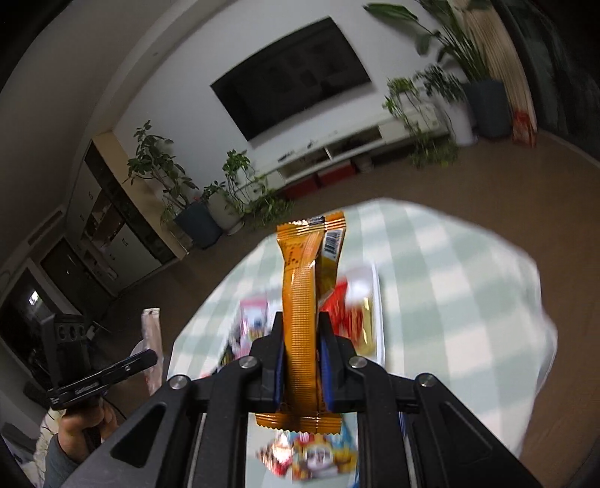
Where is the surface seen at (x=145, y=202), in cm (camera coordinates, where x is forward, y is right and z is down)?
(252.3, -211.1, -78.9)

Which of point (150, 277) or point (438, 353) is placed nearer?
point (438, 353)

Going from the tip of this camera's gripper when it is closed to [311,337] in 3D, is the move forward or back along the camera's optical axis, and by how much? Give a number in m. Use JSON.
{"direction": "back", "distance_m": 0.033}

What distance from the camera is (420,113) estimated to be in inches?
53.81

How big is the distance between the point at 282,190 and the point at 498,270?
6.863ft

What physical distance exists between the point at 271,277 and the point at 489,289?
42.2cm

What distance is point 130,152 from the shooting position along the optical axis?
226.0 cm

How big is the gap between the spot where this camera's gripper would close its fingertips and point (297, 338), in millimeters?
33

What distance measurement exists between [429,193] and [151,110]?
9.860 feet

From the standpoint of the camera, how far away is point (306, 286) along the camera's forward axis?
0.343ft

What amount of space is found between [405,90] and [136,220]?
3517mm

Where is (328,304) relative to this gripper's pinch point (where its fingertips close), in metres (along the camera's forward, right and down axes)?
(0.175, 0.036, 0.023)

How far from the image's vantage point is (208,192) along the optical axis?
2189 millimetres

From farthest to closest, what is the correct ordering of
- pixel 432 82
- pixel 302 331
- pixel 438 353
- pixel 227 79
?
pixel 227 79 → pixel 432 82 → pixel 438 353 → pixel 302 331

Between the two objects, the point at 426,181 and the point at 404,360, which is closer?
the point at 404,360

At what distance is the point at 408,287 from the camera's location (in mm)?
306

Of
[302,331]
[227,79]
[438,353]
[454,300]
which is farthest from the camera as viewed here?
[227,79]

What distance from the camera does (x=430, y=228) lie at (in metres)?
0.361

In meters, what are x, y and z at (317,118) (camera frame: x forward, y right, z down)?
(1.864, 0.153, -1.329)

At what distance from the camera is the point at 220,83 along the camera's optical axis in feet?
5.433

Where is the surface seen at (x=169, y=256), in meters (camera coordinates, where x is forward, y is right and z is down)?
(2.968, -1.919, -0.062)

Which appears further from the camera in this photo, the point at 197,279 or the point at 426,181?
the point at 197,279

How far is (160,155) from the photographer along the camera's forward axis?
215.2 centimetres

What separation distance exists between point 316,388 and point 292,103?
225.9 cm

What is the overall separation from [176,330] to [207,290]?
1.450 feet

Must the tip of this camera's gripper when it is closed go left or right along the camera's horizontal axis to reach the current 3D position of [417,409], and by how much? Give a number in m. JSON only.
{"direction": "right", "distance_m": 0.037}

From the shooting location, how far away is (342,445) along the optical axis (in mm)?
176
